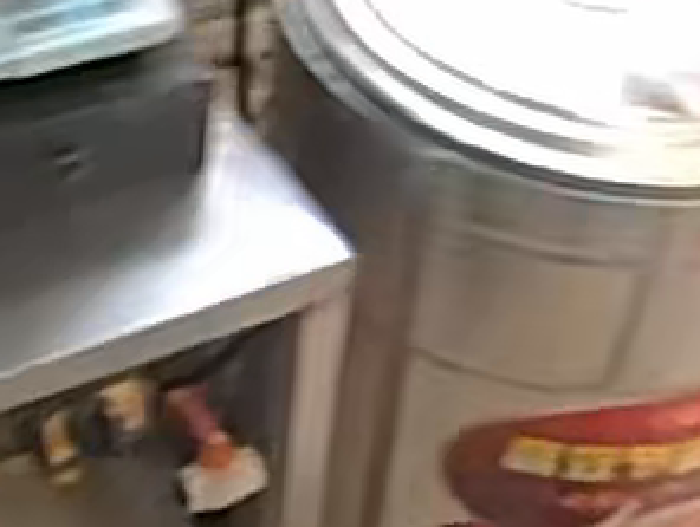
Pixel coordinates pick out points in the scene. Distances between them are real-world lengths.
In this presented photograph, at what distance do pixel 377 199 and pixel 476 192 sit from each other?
0.080 meters

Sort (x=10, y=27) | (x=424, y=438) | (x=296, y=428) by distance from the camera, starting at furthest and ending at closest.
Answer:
(x=424, y=438)
(x=296, y=428)
(x=10, y=27)

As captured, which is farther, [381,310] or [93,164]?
[381,310]

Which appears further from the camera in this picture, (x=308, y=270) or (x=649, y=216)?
(x=649, y=216)

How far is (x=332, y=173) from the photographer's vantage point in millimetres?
1405

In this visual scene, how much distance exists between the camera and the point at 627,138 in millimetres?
1368

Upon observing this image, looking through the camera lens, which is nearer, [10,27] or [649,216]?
[10,27]

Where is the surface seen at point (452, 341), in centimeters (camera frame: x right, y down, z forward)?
(8.9, 6.7, 150.7)

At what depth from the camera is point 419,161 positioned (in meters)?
1.351

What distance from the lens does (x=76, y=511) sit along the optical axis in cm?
183.0

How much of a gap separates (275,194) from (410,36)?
0.170m

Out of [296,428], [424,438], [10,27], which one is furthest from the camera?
[424,438]

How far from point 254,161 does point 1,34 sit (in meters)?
0.232

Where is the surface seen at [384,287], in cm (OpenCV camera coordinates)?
(2.9, 2.0, 145.8)

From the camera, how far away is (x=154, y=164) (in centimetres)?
127.9

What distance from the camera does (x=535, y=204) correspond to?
1392mm

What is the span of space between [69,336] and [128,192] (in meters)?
0.121

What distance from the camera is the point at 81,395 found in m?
1.247

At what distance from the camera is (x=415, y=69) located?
1.341 m

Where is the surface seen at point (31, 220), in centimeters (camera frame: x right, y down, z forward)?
(-22.8, -3.0, 121.6)

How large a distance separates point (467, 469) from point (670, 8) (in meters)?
0.427

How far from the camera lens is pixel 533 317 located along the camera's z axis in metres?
1.499

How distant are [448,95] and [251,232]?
0.196 meters
